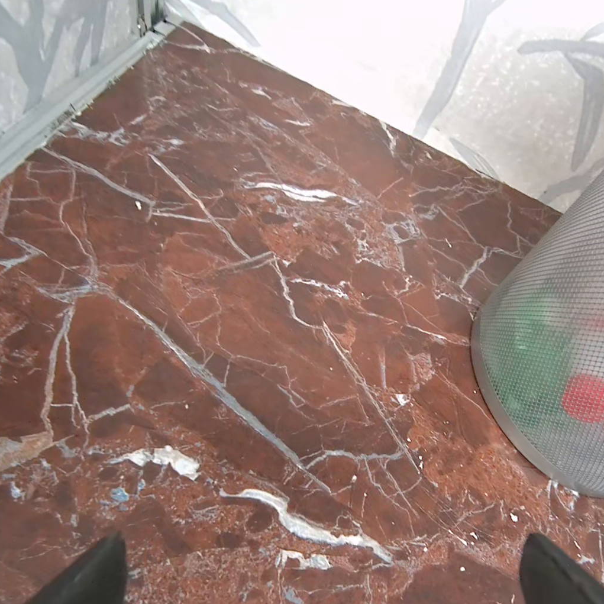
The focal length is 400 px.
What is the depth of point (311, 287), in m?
0.368
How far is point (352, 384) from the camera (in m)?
0.333
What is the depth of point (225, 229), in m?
0.370
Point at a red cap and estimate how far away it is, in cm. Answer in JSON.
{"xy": [586, 402], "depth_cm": 28.4}
